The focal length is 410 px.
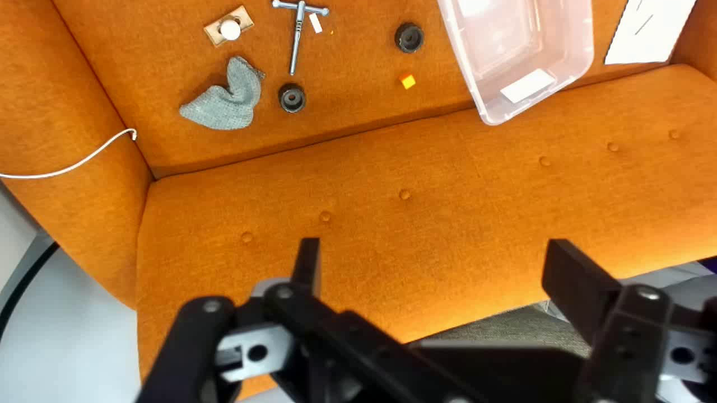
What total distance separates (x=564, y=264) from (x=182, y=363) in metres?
0.127

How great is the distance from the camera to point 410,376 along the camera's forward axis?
0.247ft

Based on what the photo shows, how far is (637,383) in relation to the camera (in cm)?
7.4

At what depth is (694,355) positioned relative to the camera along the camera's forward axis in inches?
4.47

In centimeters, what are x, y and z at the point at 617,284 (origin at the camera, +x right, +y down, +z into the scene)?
(8.1, 2.6, 12.9)

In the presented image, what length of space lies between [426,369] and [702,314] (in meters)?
0.090

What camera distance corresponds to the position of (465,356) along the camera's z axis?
0.306 ft

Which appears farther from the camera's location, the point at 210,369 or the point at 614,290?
the point at 614,290

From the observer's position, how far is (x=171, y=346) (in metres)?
0.092

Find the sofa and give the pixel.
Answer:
(392, 235)

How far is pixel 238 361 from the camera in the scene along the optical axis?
0.369ft

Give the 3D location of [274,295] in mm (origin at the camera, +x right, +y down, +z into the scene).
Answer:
(-23, 25, 112)

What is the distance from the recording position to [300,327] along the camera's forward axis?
0.099m

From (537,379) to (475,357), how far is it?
0.013 metres

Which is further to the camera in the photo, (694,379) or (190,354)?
(694,379)

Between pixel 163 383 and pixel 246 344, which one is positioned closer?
pixel 163 383

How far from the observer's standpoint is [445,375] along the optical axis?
0.249 ft
